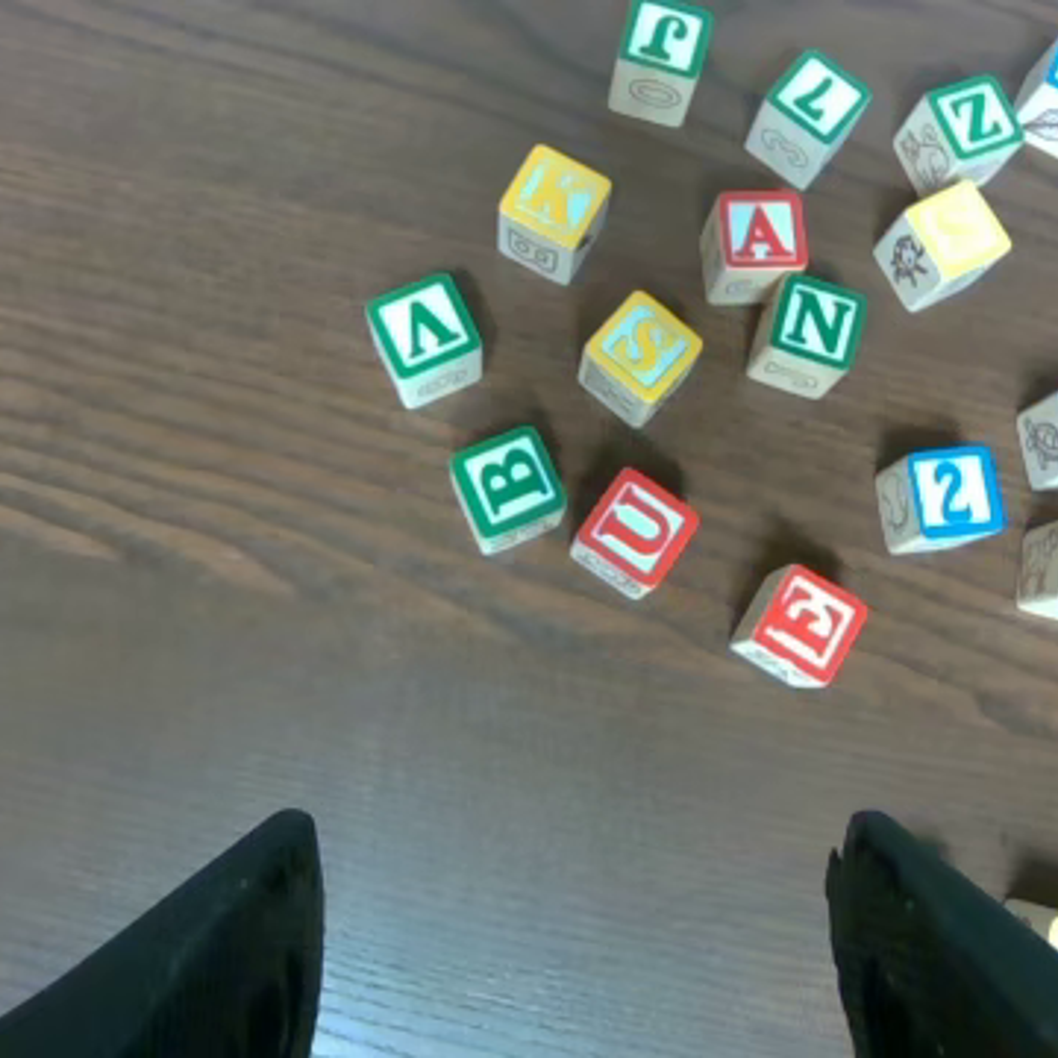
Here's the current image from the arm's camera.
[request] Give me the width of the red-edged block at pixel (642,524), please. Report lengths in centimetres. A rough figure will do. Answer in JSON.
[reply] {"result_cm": 3}
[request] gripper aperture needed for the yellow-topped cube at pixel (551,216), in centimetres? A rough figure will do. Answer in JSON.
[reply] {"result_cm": 3}
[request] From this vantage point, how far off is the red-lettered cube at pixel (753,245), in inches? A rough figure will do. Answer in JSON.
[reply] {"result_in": 13}
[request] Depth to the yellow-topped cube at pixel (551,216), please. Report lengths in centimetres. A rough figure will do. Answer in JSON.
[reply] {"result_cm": 32}
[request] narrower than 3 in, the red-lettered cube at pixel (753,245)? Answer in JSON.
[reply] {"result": true}
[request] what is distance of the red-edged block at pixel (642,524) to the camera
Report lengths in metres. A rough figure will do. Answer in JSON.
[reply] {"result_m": 0.31}
